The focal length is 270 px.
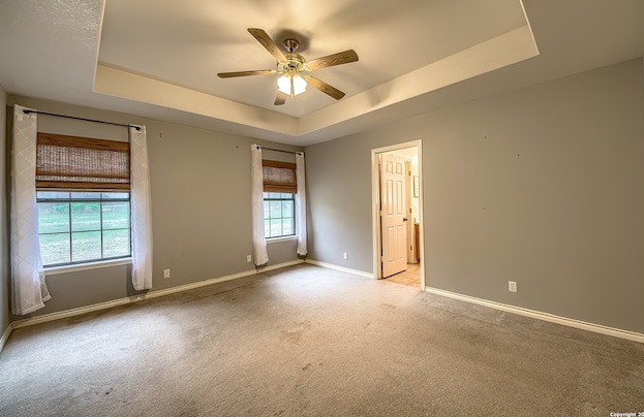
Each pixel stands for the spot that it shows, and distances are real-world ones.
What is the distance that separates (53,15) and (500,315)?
4.63 meters

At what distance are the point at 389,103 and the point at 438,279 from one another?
2436mm

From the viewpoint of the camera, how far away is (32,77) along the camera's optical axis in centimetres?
258

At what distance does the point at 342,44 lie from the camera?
2.60m

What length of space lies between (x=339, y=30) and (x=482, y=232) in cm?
275

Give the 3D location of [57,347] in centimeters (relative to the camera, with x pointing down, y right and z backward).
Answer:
(130, -246, -250)

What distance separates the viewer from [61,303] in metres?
3.16

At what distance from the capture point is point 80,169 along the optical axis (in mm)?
3259

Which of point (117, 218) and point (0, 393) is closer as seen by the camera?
point (0, 393)

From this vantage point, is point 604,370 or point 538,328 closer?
point 604,370

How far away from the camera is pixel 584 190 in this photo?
2621 millimetres

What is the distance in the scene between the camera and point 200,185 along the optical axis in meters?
4.30

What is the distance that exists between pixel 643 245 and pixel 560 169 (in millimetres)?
900

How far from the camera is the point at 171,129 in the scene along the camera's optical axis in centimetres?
399

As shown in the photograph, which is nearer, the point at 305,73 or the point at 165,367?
the point at 165,367

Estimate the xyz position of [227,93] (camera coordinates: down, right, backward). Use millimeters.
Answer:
(-1578, -1288, -3695)

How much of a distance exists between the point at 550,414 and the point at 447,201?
94.5 inches

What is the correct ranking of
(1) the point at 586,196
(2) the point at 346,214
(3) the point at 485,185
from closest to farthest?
(1) the point at 586,196 < (3) the point at 485,185 < (2) the point at 346,214

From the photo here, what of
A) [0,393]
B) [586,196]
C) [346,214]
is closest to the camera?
[0,393]

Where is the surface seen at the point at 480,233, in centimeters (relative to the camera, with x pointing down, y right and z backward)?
(31, 194, -330)

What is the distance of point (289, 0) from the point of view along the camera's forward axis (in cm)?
202

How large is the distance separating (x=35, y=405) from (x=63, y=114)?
3040 mm

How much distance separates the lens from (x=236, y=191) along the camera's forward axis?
471cm
